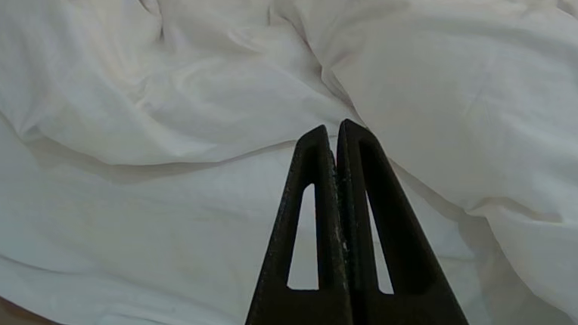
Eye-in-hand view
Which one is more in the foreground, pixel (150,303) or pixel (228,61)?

pixel (228,61)

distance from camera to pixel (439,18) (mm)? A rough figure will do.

460

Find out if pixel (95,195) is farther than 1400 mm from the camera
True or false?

False.

